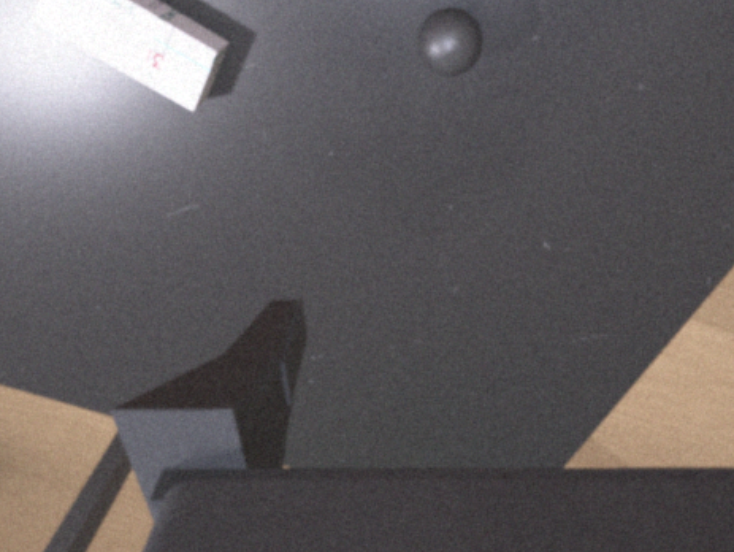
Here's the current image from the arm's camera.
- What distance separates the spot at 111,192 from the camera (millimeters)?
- 527 mm
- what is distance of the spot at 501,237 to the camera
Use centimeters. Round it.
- 49 cm
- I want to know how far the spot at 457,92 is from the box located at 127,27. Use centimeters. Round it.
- 23 cm
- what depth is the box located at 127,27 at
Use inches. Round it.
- 16 in
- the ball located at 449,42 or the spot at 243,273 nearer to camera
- the ball located at 449,42
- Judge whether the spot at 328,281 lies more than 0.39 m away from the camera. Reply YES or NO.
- YES
